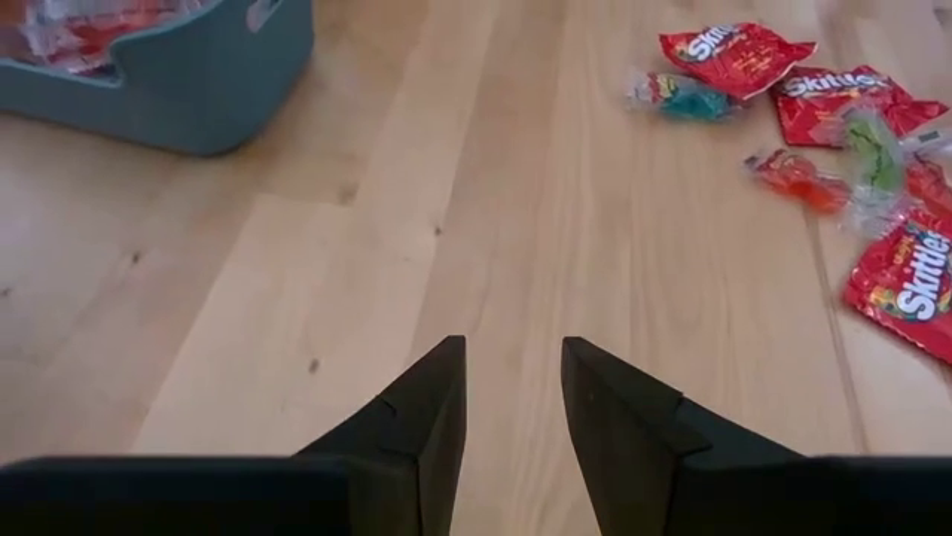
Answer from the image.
Question: Left or right in the image: which way should the teal bin at 210,67 be moved to line up with the gripper?
Answer: Right.

Question: After a forward step of 0.1 meters, would the gripper's fingertips sit beyond the red candy packet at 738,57? (yes/no)
Answer: No.

Question: Looking at the picture, is the red candy packet to the right or to the left of the fingertips?
Answer: Right.

